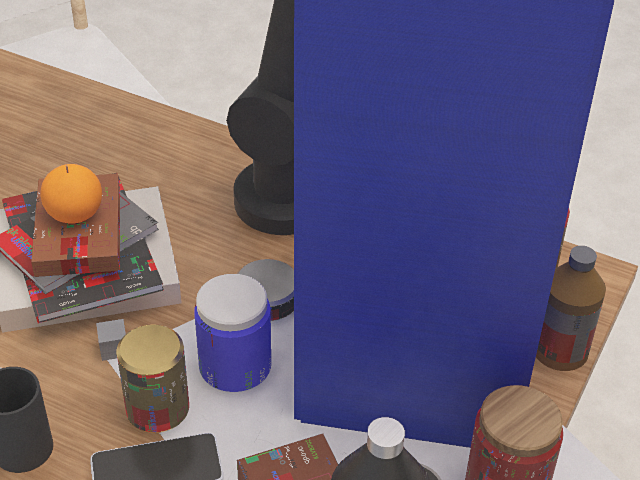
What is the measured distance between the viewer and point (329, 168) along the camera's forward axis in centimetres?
104.8

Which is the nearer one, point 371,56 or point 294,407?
point 371,56

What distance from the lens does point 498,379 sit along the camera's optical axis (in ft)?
3.95

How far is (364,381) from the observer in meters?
1.24

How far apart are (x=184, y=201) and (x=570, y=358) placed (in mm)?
581

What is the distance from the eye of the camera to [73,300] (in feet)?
4.53

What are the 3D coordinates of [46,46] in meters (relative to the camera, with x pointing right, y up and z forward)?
(-0.544, 0.385, 2.245)

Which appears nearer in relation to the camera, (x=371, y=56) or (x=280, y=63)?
(x=371, y=56)

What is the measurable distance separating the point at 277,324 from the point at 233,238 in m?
0.17

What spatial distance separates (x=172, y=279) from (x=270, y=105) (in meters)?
0.25

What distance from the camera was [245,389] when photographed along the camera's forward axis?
133.8 centimetres

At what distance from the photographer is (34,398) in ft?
3.95

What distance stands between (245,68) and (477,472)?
200.1 centimetres

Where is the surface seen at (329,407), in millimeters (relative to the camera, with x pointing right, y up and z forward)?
(11, -191, 1285)

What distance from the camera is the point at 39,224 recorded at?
142.2cm

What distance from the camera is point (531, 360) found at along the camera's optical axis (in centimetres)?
118.1

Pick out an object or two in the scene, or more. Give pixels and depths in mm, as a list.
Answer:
- block (110,337): 1361 mm
